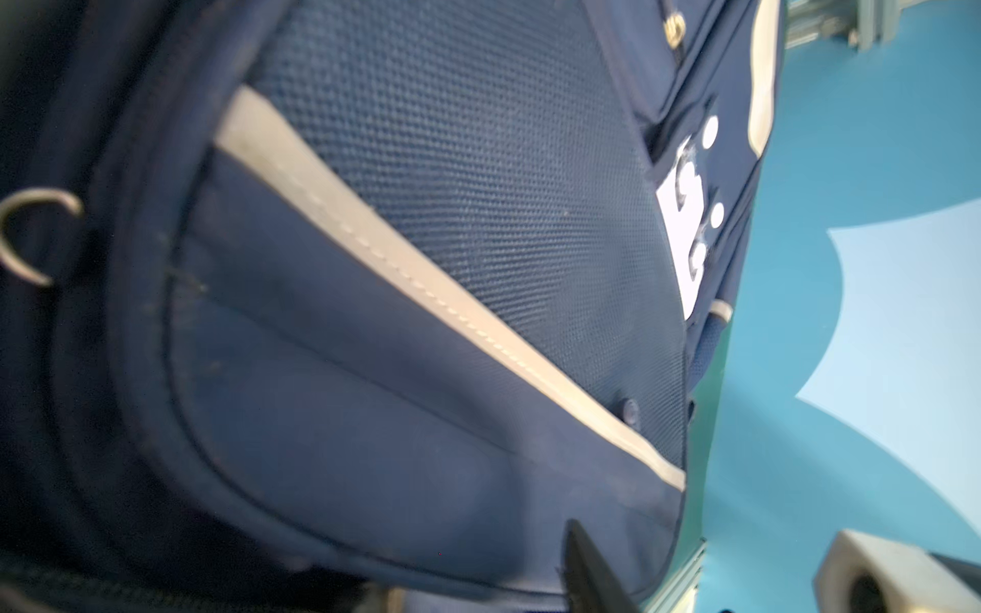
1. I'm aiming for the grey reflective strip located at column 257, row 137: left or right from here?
left
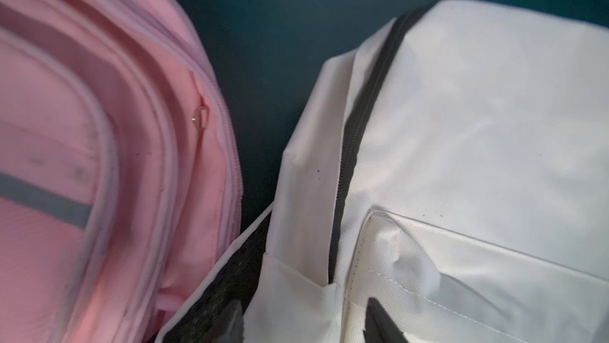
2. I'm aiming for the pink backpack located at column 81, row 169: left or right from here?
left
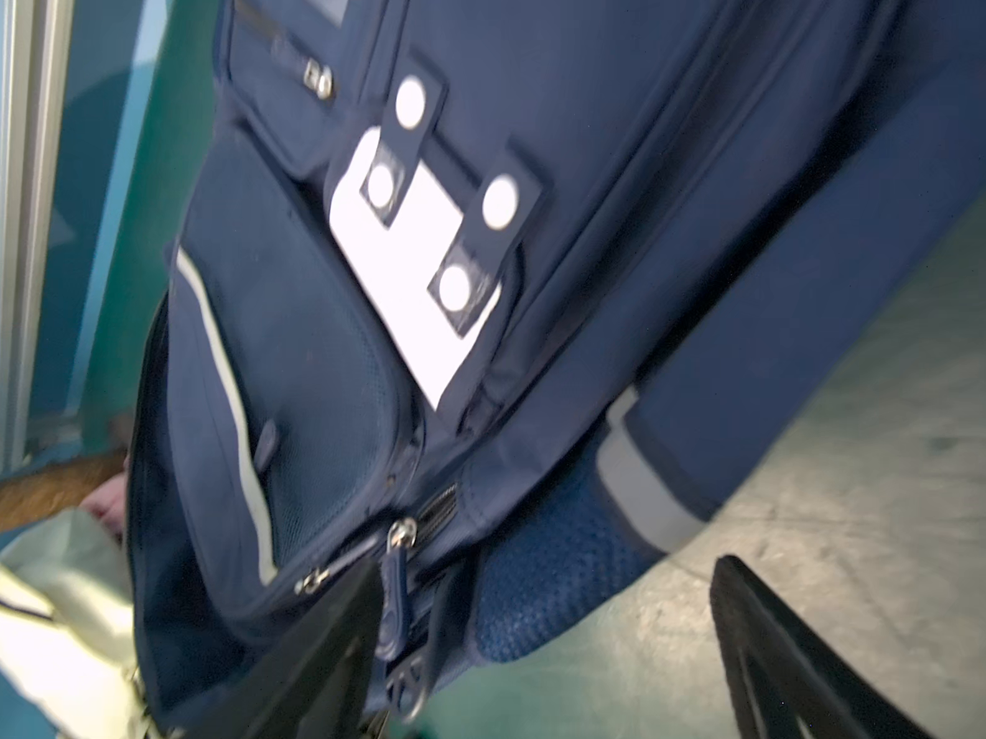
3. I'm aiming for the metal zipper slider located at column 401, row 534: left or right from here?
left
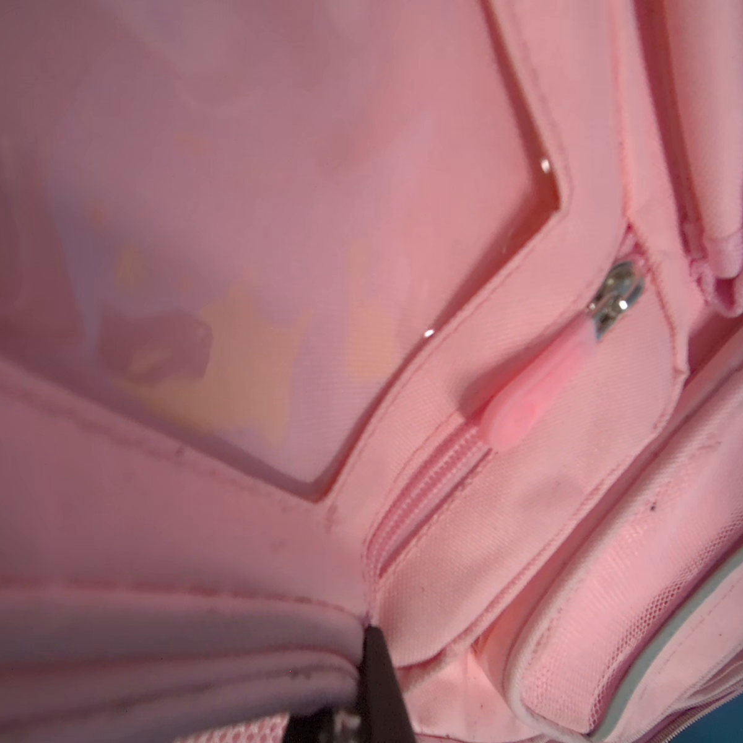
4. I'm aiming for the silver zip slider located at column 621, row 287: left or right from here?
right
